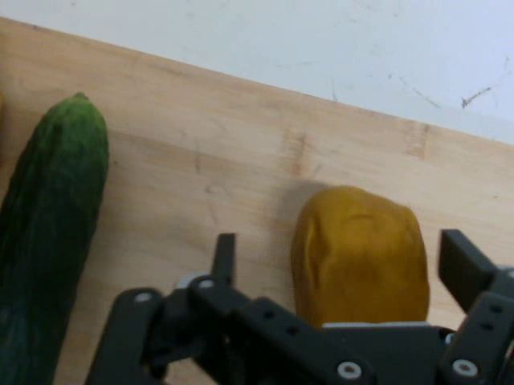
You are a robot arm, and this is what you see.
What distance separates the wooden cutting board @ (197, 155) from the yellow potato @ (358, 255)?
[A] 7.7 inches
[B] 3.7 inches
[B]
